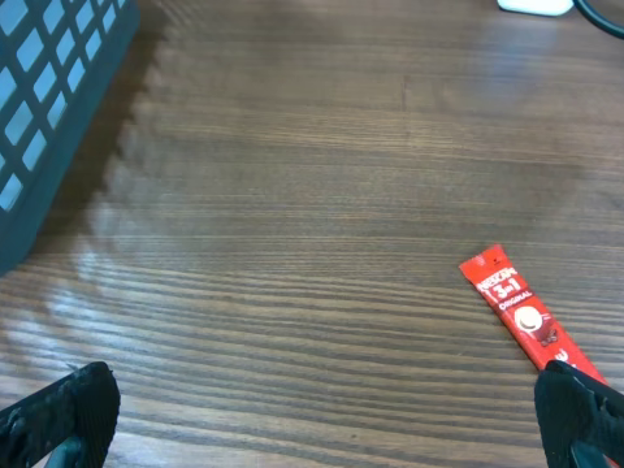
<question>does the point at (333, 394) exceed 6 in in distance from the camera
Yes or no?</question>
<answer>yes</answer>
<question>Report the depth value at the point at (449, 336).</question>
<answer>Maybe 26.5 cm.</answer>
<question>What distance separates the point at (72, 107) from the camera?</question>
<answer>I'd estimate 30.3 cm.</answer>
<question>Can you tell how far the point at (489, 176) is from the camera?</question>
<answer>I'd say 33.7 cm.</answer>
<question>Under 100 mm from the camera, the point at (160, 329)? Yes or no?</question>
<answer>no</answer>
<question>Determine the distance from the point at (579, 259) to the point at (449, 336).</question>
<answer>The distance is about 12.2 cm.</answer>
